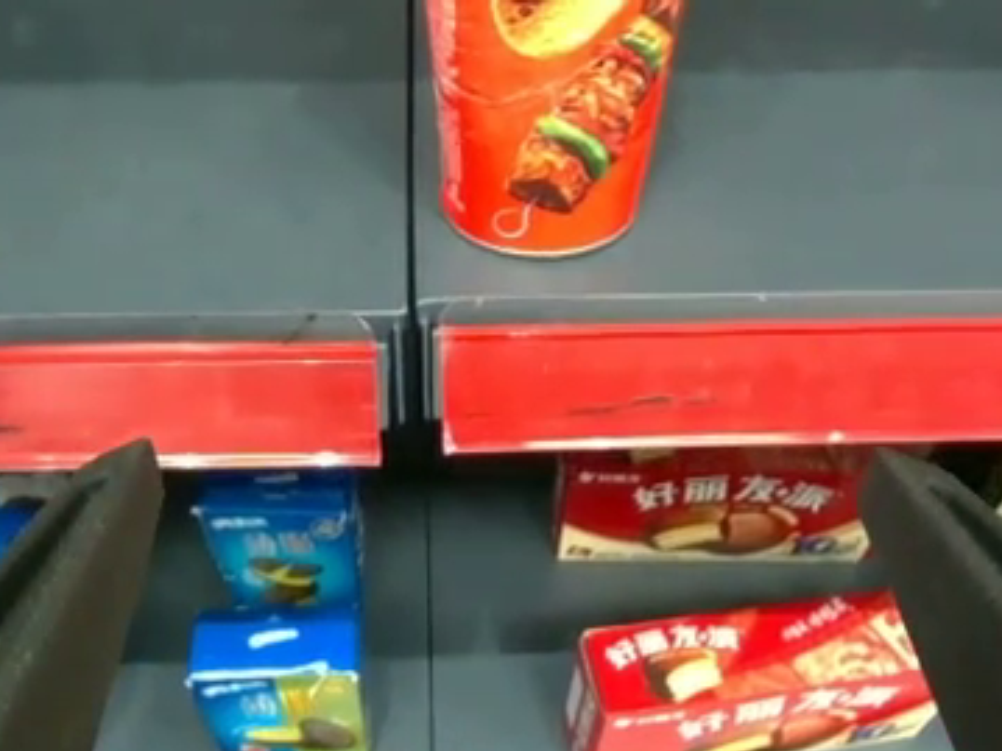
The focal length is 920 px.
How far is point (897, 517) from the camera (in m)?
0.12
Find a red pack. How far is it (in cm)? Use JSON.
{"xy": [707, 693], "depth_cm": 52.7}
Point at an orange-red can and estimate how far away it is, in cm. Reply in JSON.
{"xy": [551, 71], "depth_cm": 25.4}
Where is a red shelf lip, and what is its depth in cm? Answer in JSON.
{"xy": [953, 378], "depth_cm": 30.6}
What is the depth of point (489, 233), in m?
0.30
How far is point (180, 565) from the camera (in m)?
0.69
